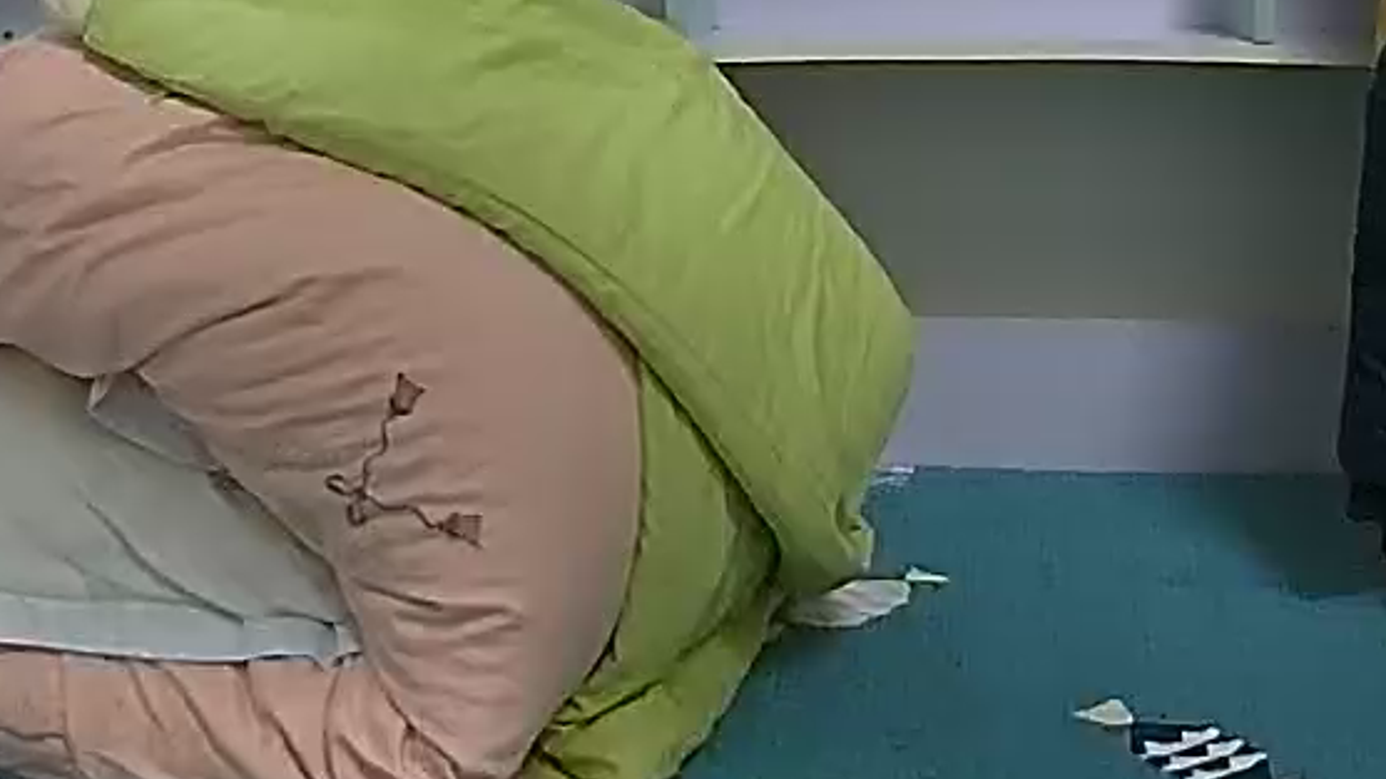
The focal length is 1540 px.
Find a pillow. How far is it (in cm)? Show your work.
Location: (31, 518)
Edge pixels: (85, 651), (95, 410)
Span in pixels = sqrt((95 - 85)**2 + (651 - 410)**2) = 241 px
Real span ~ 14.6 cm
Distance from the camera = focal length * real span / span in pixels = 1540 * 14.6 / 241 = 93.3 cm
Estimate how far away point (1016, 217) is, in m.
1.26
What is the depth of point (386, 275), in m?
0.82
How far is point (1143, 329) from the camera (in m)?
1.26
